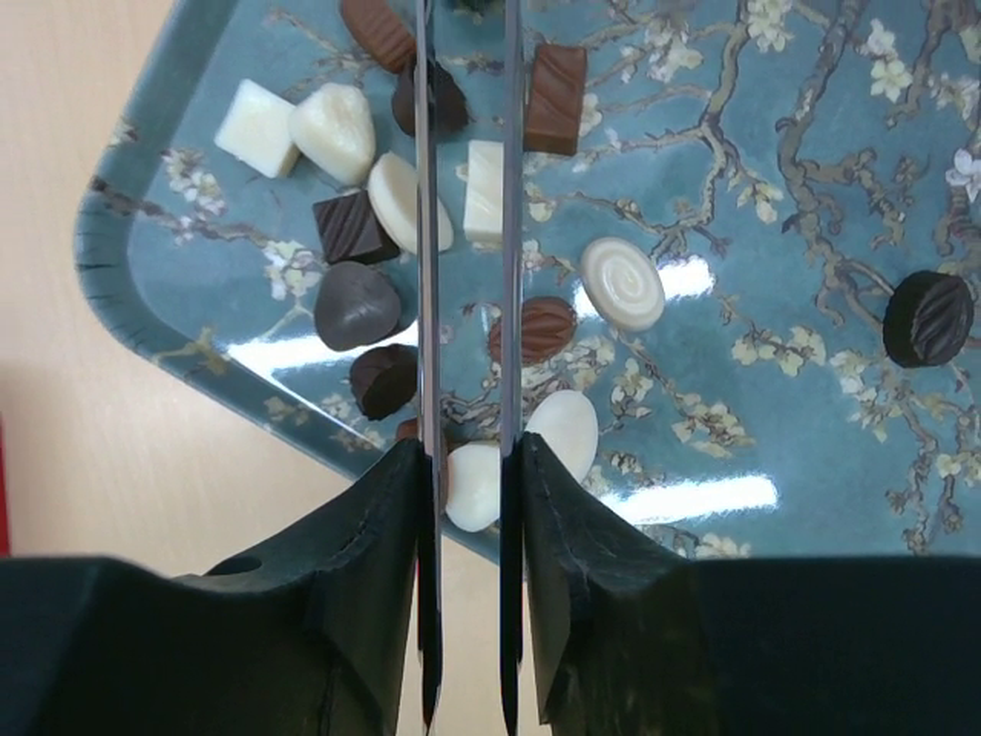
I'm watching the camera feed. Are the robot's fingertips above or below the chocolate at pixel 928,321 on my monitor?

Below.

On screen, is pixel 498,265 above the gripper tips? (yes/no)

Yes.

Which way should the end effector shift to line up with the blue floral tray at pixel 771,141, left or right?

Right.

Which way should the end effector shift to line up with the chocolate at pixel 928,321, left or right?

Right.

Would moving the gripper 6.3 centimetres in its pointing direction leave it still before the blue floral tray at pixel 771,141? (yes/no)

Yes.

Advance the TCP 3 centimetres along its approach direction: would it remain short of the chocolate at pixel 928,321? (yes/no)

Yes.

